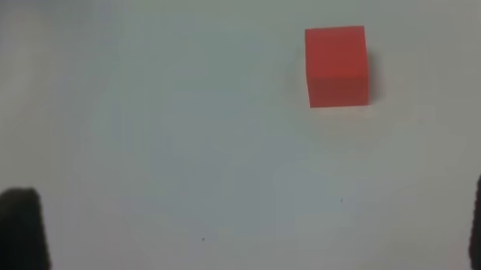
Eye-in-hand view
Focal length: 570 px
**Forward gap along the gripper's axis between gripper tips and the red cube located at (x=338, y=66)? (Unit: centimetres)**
Around 21.3 centimetres to go.

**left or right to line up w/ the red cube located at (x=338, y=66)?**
Right!

